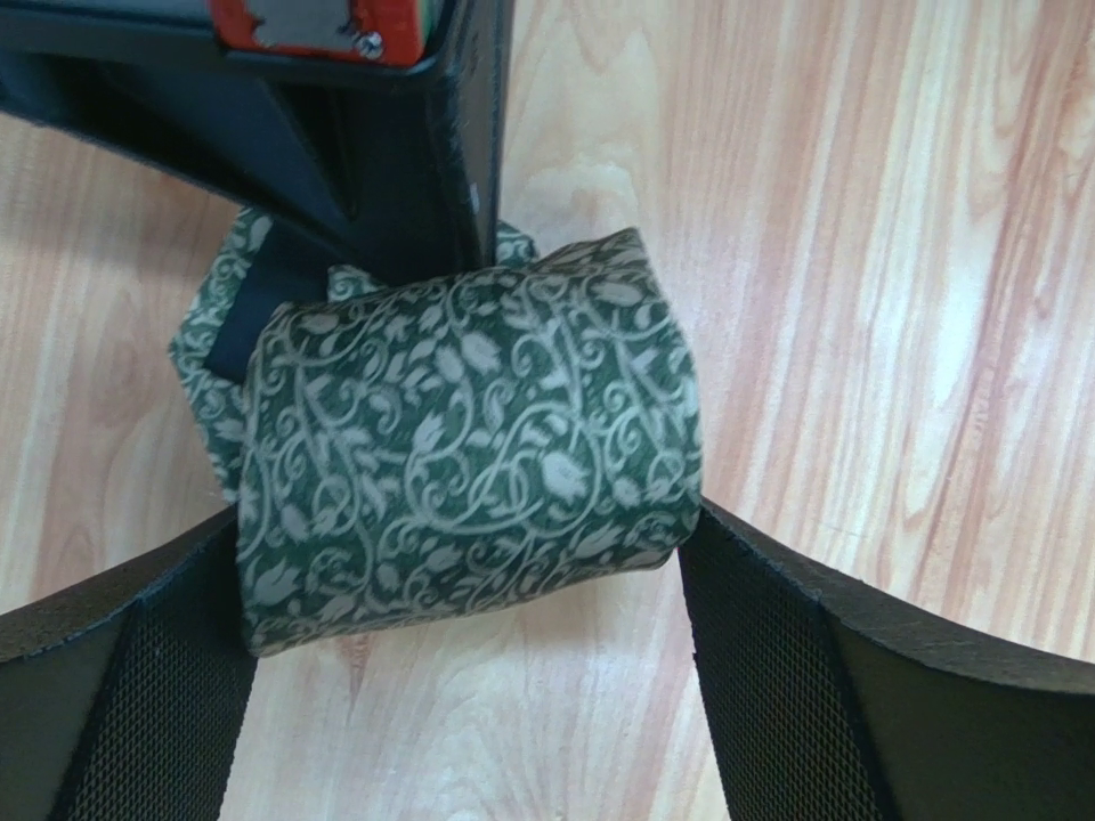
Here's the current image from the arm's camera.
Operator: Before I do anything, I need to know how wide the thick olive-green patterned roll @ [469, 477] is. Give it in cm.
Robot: 6.7 centimetres
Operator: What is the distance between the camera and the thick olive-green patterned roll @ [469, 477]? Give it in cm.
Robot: 10.4 centimetres
